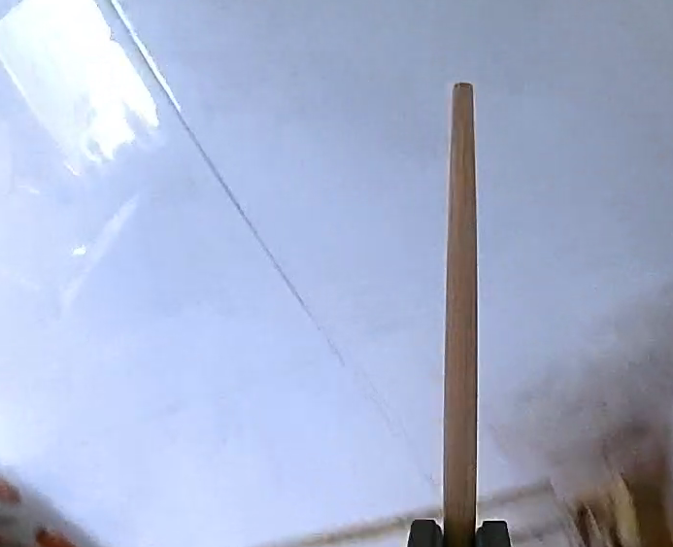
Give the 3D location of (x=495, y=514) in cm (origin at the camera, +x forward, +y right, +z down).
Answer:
(42.7, 12.1, 18.7)

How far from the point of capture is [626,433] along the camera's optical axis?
0.30 metres

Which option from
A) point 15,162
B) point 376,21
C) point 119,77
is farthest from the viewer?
point 15,162

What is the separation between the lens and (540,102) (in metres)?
0.26

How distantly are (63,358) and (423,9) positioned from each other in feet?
1.04

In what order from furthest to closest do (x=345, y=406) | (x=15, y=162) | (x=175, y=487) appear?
1. (x=175, y=487)
2. (x=345, y=406)
3. (x=15, y=162)

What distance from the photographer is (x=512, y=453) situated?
39.4 cm

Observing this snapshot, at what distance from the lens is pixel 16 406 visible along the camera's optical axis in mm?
427

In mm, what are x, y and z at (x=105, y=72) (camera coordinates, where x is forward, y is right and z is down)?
(274, -118, -103)

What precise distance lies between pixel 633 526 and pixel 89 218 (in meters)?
0.34

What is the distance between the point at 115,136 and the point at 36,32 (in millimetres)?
74

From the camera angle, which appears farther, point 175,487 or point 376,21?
point 175,487

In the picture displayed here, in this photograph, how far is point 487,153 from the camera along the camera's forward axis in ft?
0.91

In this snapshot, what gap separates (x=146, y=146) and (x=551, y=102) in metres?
0.20

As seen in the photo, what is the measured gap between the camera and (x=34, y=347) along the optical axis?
1.271 ft

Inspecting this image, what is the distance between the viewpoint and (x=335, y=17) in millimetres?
250

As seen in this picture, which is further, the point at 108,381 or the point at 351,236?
the point at 108,381

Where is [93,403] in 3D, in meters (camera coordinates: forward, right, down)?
(0.413, -0.184, 0.087)

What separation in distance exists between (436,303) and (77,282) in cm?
22.0

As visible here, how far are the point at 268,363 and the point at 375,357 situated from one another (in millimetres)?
68

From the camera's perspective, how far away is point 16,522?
1.789ft

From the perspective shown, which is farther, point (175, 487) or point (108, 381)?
point (175, 487)

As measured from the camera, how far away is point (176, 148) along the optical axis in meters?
0.29
